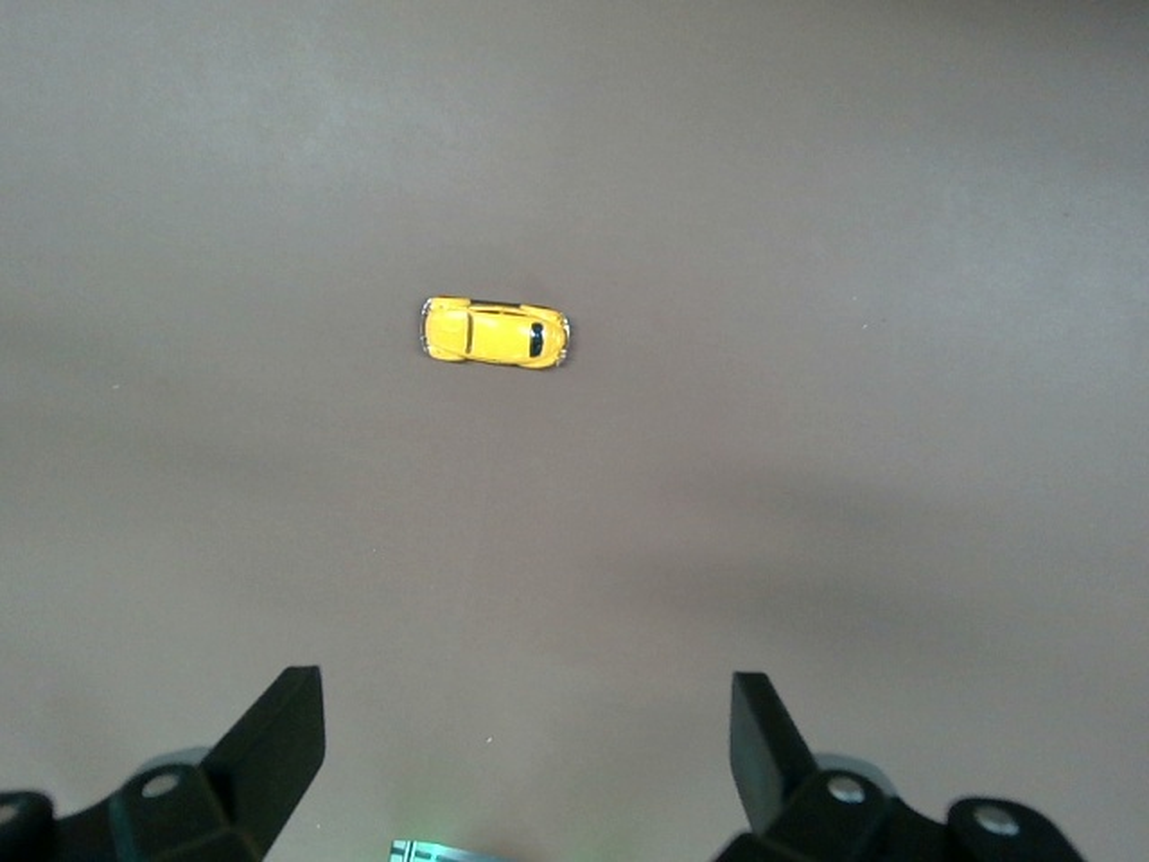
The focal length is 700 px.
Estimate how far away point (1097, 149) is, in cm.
50.5
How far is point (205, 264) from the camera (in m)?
0.53
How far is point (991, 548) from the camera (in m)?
0.58
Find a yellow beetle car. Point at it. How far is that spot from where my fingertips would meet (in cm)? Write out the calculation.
Where the fingertips would meet: at (533, 686), depth ~ 16.4 cm
Yellow beetle car: at (480, 331), depth ~ 50.9 cm
Forward = object depth - fingertip depth = 50.9 - 16.4 = 34.5 cm
Right of the fingertips ~ -6.1 cm
Down from the fingertips ~ -13.5 cm
Total distance = sqrt(forward**2 + right**2 + down**2) = sqrt(34.5**2 + (-6.1)**2 + (-13.5)**2) = 37.5 cm
